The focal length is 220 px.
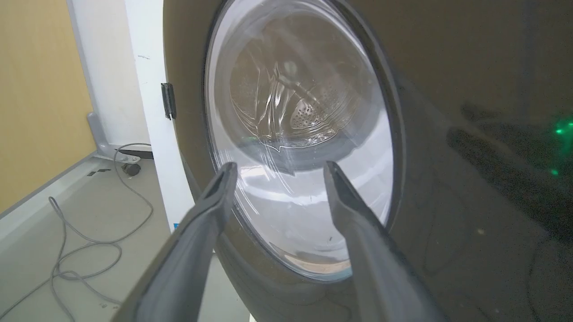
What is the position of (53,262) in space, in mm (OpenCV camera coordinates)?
(-655, 306, 587)

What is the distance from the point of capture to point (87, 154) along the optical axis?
0.911 metres

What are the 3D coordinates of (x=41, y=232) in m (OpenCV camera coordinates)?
(-0.785, 0.251, 0.668)

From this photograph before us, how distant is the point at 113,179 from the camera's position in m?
0.933

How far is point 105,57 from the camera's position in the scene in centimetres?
84.1

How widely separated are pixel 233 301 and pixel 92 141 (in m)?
0.915

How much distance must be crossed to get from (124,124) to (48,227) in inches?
19.18

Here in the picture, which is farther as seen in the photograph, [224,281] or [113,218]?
[113,218]

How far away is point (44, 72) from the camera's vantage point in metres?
0.696

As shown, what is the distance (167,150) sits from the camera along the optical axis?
1.509ft

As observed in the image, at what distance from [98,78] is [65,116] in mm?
201

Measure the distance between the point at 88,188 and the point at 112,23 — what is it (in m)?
0.654

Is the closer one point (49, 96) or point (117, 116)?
point (49, 96)

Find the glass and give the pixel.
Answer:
[296,112]

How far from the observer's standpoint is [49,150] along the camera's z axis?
753 mm

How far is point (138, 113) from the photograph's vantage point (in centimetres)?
96.3

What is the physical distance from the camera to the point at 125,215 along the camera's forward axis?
2.488ft

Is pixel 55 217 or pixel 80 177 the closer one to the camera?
pixel 55 217
